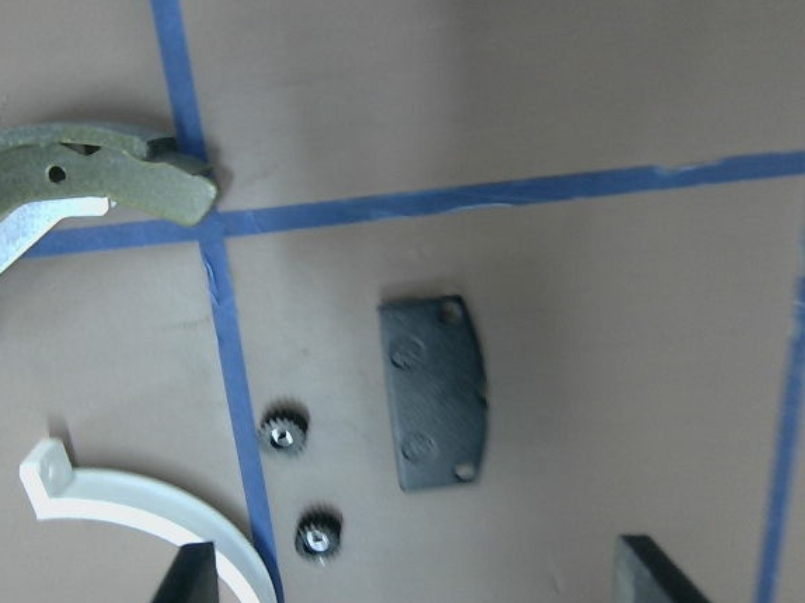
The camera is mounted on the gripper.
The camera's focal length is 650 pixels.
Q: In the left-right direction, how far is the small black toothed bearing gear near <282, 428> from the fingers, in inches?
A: Approximately 1.9 in to the left.
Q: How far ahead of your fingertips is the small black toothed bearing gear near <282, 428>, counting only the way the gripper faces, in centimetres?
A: 12.4 cm.
